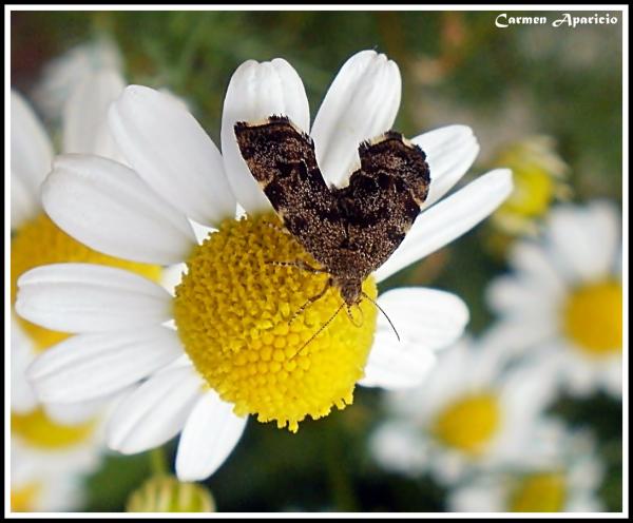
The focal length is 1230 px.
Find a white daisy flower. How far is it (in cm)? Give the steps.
Location: (233, 270)
Edges: (31, 371), (478, 148)
Size in pixels = sqrt((478 - 31)^2 + (371 - 148)^2) = 500 px
Physical size: about 1.8 cm
Depth = focal length * physical size / size in pixels = 1230 * 1.8 / 500 = 4.4 cm
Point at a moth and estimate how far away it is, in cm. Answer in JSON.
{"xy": [338, 211], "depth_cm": 4.3}
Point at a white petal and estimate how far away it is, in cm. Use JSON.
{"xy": [90, 298], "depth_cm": 4.4}
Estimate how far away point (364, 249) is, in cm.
4.3
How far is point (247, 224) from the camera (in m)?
0.043
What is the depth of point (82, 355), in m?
0.045
